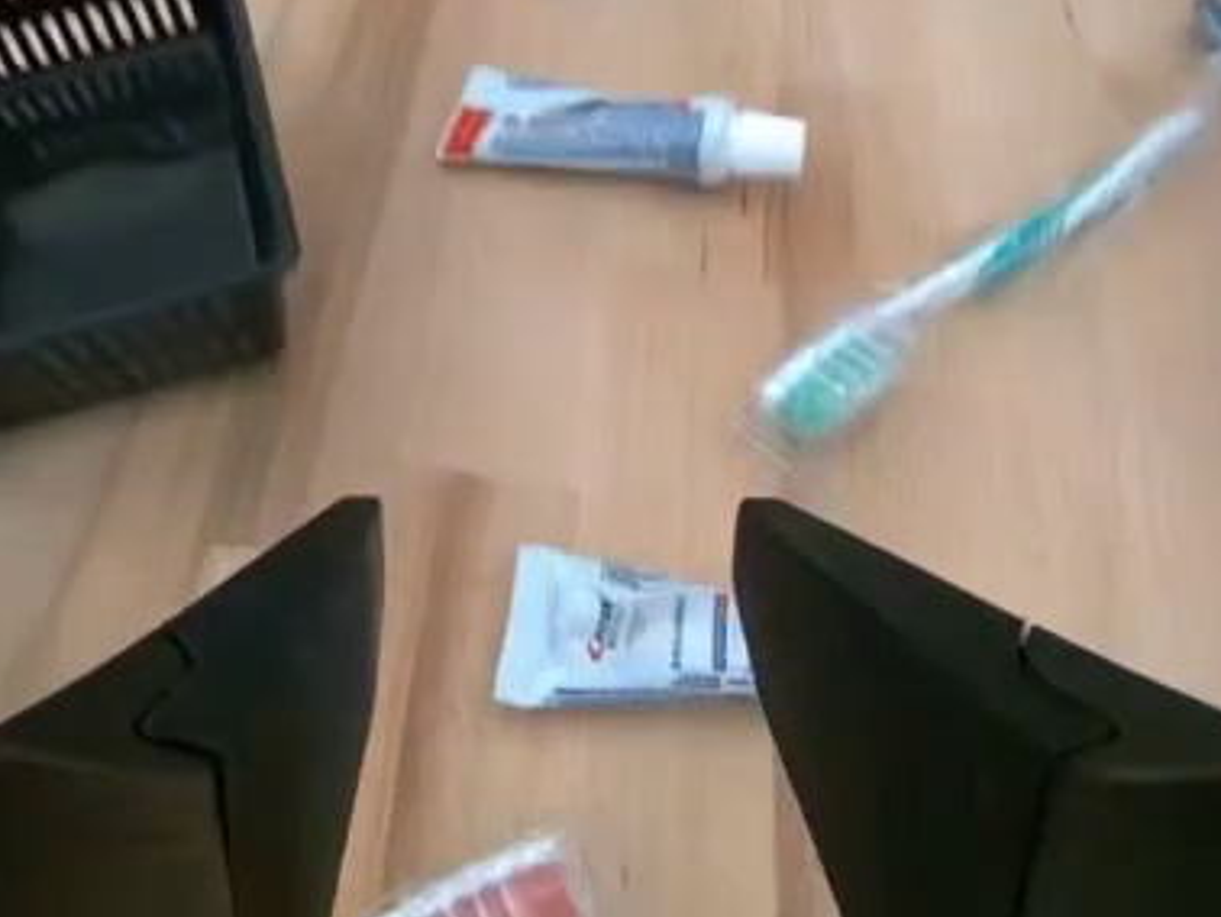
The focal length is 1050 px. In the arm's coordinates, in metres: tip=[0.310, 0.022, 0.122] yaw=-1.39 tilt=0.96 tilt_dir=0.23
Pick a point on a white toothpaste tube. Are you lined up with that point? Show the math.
White toothpaste tube: pixel (531, 121)
Where the gripper would land if lowered straight down: (570, 819)
Gap right in the picture ≈ 0.000 m
Gap up in the picture ≈ 0.185 m
Picture right, in the arm's axes = (cos(yaw), sin(yaw)) = (cos(-1.39), sin(-1.39)) = (0.180, -0.984)
Picture up, in the arm's axes = (-sin(yaw), cos(yaw)) = (0.984, 0.180)
Move = gap right * picture right + gap up * picture up = 0.000 * (0.180, -0.984) + 0.185 * (0.984, 0.180) = (0.182, 0.033) m
New position = tip + move = (0.310, 0.022) + (0.182, 0.033) = (0.492, 0.055) m
Distance to move = sqrt(0.182^2 + 0.033^2) = 0.185 m
Lined up (within 0.02 m)? 0.185 >= 0.02, so no
